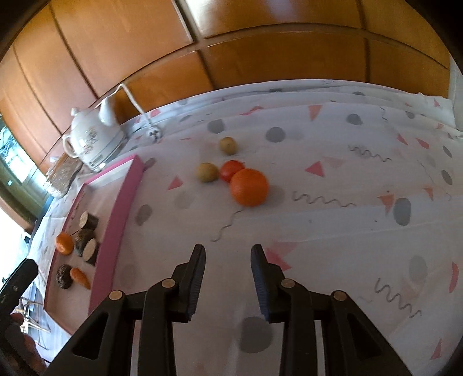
<question>Which wording, closer to or farther from, turns 'the small orange at pixel (248, 184) is ___ the lens than the white electric kettle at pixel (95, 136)' into a correct statement?</question>
<answer>Closer to</answer>
<question>If the white electric kettle were picked up and set down right beside the small orange at pixel (248, 184), would it have moved mostly toward the camera or away from the camera?</question>
<answer>Toward the camera</answer>
<question>From the camera's spot, on which side of the red tomato at pixel (230, 167) should I tell someone to look for the white electric kettle, left or right?</question>
<answer>Left</answer>
<question>If the image were mirrored left to right before planning, on which side, right or left, would the white electric kettle appear?</question>
<answer>Right</answer>
<question>Is it false that the pink-rimmed tray at pixel (106, 195) sits right of the photo's centre?</question>
<answer>Yes</answer>
<question>If the two vertical halves of the frame changed places, would the part of the pink-rimmed tray at pixel (106, 195) be found to the left of the centre line?</question>
<answer>No</answer>
